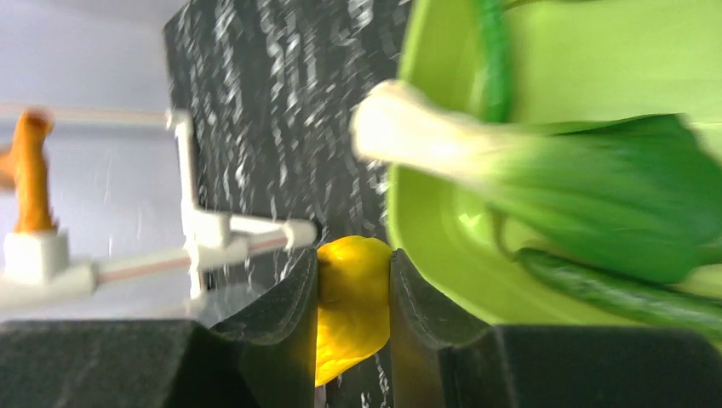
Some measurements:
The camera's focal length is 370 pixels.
How much more distant from the viewpoint is the spot at pixel [360, 85] than the spot at pixel [597, 189] in centimeters? Roughly is fine. Leave out the unit. -> 21
what depth is the spot at pixel [662, 267] at
(Unit: centimeters) Roughly is fine. Leave out the unit. -> 23
If I'm looking through this camera, how far away is the spot at pixel [21, 63] in centimeters? Roughly is fine. Leave out the unit. -> 65
